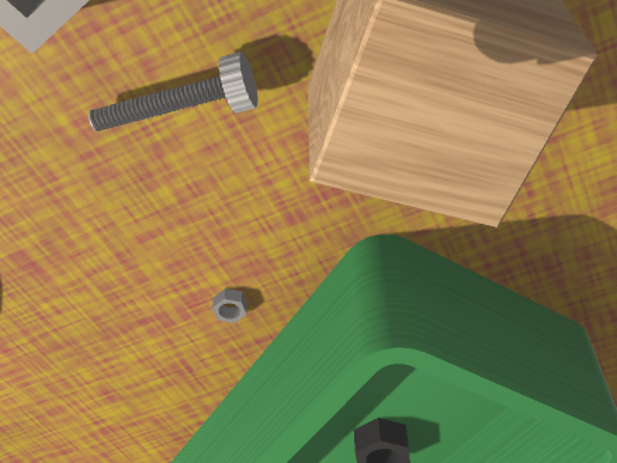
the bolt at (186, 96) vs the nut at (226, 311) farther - the nut
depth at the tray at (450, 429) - 0.29 m
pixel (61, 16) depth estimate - 0.17 m
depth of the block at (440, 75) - 0.15 m
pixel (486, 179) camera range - 0.17 m
